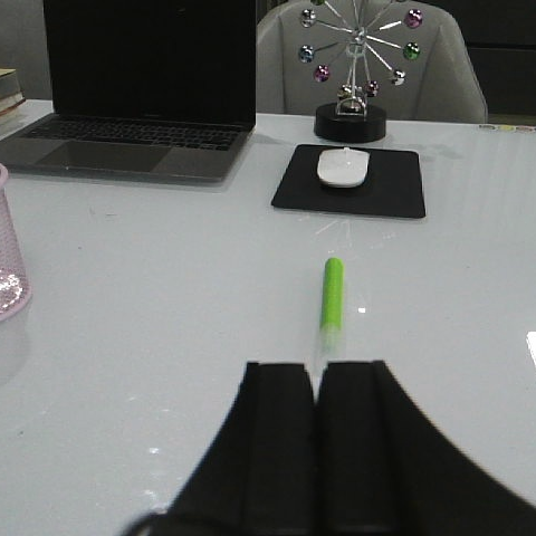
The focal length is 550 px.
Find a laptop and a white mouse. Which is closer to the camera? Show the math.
Laptop: at (155, 94), depth ~ 79.9 cm
White mouse: at (341, 166), depth ~ 62.9 cm
Compare the depths: 62.9 < 79.9
Closer: white mouse
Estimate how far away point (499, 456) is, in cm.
31.2
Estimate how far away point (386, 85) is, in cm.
100.2
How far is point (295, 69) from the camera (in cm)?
102.6
